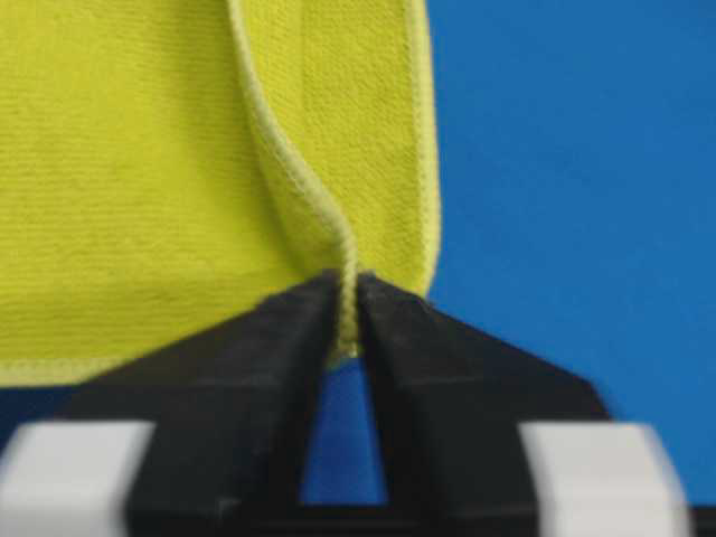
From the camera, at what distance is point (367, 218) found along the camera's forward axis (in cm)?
18.9

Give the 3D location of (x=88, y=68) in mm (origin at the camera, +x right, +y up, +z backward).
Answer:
(-68, 52, -188)

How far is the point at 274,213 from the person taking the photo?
18.5 centimetres

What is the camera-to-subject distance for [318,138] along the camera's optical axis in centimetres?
19.2

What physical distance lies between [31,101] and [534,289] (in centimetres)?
14.3

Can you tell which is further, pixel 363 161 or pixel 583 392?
pixel 363 161

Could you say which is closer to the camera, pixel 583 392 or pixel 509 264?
pixel 583 392

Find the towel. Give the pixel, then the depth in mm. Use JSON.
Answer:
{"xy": [147, 168], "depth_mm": 184}

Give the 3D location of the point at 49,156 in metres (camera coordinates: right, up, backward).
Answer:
(-0.075, 0.028, -0.181)

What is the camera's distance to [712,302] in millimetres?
204

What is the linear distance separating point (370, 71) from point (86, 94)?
7.6 centimetres

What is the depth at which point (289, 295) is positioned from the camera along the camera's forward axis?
122 mm

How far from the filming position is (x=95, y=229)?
178 mm

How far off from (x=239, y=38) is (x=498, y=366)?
0.133 metres

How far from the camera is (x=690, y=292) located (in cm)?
20.4

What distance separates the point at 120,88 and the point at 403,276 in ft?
0.295

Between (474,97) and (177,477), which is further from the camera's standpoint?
(474,97)

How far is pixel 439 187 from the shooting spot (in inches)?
7.83
